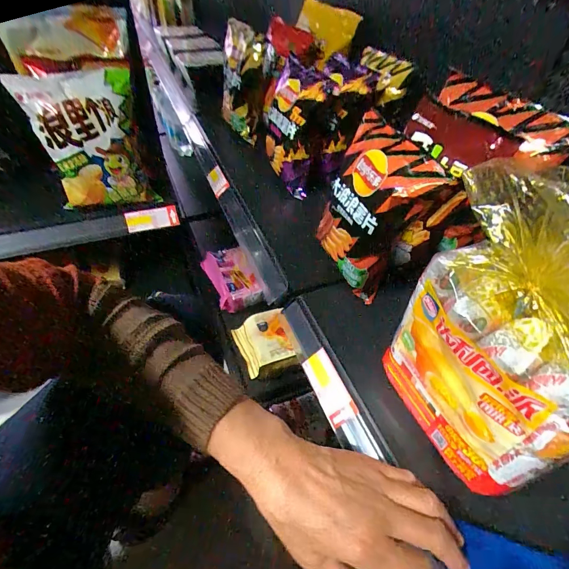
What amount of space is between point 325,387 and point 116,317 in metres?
0.256

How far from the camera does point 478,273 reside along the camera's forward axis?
27.4cm

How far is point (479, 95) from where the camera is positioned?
0.488 m

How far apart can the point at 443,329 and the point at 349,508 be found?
0.519 feet

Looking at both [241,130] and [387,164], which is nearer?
[387,164]

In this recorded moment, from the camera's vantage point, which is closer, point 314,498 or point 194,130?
point 314,498

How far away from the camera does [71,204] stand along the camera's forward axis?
621mm

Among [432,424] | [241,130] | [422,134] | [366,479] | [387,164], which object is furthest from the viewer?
[241,130]

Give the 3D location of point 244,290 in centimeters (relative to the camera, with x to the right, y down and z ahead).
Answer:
(-10.1, 1.6, 86.6)

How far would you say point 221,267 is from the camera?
92.0 centimetres

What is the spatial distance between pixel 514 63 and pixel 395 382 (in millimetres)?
428

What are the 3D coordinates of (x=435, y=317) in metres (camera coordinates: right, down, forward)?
(0.135, 0.030, 0.298)

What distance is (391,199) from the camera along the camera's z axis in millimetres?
402

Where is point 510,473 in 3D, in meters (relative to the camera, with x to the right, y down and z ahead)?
(0.194, 0.162, 0.283)

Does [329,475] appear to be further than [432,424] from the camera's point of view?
No

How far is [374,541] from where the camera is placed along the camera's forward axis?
0.230m

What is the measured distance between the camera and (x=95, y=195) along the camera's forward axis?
0.606m

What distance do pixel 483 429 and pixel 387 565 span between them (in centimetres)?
13.3

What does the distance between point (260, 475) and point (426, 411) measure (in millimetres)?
196

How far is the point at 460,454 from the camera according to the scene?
321 mm

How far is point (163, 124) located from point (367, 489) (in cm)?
152.2

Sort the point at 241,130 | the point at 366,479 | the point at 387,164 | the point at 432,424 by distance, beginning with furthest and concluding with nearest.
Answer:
the point at 241,130 → the point at 387,164 → the point at 432,424 → the point at 366,479

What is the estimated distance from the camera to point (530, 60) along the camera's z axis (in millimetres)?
407
